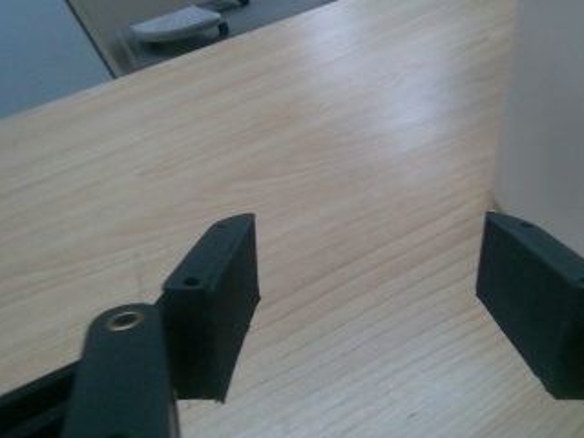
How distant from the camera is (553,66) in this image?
0.149 metres

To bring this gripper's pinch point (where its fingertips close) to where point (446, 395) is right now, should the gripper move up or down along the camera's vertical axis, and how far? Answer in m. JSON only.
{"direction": "down", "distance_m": 0.069}

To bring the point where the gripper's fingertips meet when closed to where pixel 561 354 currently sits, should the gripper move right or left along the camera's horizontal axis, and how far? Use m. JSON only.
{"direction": "right", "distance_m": 0.030}

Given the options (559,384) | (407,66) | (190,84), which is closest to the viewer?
(559,384)

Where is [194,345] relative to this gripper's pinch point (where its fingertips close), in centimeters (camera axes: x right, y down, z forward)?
(-3.8, 1.7, -3.7)

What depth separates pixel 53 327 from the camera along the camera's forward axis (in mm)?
231

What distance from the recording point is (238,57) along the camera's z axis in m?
0.413

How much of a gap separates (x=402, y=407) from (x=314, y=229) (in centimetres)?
11.0

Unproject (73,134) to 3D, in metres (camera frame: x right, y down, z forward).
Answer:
(-0.197, -0.077, 0.374)

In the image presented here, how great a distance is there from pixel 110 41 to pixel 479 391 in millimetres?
1665

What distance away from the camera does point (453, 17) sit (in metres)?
0.380

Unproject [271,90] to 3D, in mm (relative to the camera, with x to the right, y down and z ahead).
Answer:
(-18, -115, 356)

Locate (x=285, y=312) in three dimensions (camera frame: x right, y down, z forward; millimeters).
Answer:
(-3, 49, 205)

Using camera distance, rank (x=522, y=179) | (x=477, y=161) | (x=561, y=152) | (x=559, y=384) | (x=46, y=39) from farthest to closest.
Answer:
(x=46, y=39), (x=477, y=161), (x=522, y=179), (x=561, y=152), (x=559, y=384)

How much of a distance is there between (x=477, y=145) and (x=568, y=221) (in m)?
0.099

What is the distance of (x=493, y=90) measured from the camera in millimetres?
292

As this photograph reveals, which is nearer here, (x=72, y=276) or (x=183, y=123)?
(x=72, y=276)

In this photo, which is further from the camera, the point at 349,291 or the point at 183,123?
the point at 183,123

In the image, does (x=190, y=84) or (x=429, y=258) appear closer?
(x=429, y=258)

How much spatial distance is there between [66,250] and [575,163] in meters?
0.294

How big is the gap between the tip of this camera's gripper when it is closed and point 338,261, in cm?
11.0

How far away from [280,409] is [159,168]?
0.207m

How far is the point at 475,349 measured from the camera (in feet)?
0.565

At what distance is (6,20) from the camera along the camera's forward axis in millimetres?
1211

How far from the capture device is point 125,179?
1.020ft

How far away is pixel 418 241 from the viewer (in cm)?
21.6

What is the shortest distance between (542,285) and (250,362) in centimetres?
14.8
